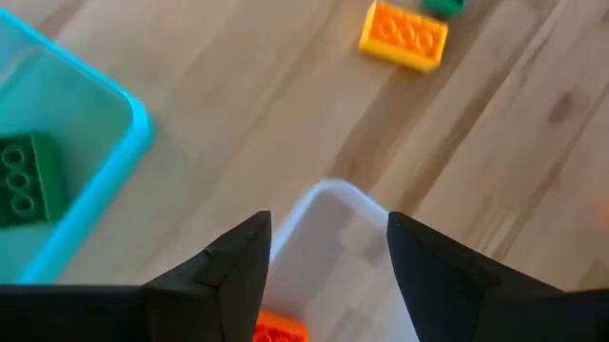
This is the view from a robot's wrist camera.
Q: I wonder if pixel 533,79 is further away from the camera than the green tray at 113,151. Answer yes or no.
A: yes
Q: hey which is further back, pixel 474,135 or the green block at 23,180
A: pixel 474,135
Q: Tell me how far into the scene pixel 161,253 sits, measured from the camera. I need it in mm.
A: 247
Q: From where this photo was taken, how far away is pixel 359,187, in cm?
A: 26.9
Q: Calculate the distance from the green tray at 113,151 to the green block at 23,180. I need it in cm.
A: 5.8
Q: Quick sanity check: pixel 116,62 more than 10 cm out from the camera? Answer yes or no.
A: yes
